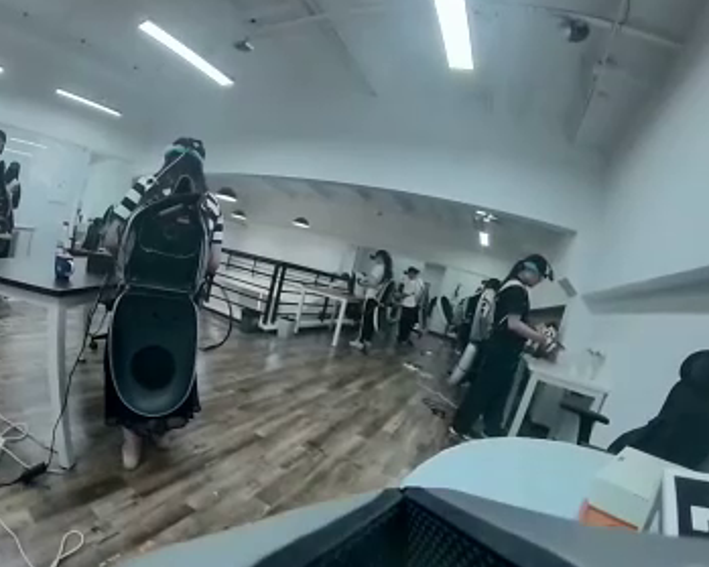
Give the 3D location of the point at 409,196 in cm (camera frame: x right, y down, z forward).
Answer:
(61.7, -102.3, 353.1)

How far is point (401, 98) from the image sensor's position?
3.471 m

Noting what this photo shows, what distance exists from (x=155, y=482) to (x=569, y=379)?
245.4 cm

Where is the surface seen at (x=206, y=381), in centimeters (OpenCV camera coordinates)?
(-110.1, 67.6, 208.1)

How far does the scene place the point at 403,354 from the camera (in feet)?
14.719

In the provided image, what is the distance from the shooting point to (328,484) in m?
1.266

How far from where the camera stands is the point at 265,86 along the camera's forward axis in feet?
13.026

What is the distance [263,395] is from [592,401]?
2375 millimetres

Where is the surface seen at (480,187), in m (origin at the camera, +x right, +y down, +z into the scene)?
(1.294, -1.044, 3.078)

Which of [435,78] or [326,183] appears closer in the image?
[435,78]

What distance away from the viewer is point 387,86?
332.8 cm

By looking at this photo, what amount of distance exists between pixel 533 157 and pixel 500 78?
2.852 feet

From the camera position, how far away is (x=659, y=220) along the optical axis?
4.260 ft

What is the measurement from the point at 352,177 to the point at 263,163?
142.5cm

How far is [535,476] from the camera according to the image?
476 mm

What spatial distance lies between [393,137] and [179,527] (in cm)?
389.4

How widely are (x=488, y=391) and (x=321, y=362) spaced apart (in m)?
1.784

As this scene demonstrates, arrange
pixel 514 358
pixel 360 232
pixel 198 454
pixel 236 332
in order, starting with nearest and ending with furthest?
pixel 198 454, pixel 514 358, pixel 236 332, pixel 360 232

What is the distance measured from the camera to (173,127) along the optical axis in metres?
4.638

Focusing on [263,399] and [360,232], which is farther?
[360,232]

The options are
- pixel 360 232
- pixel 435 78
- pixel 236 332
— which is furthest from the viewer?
pixel 360 232

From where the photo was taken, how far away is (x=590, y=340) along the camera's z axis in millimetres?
2273
